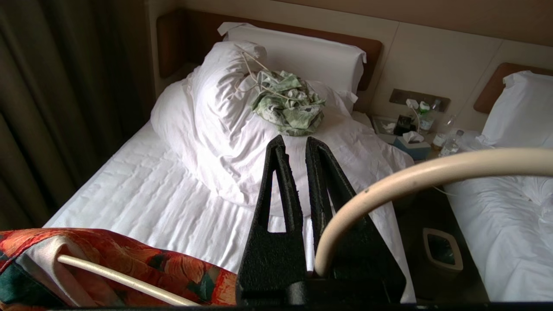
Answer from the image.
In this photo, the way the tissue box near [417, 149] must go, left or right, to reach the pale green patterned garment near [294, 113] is left.
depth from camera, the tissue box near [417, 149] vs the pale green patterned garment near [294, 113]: farther
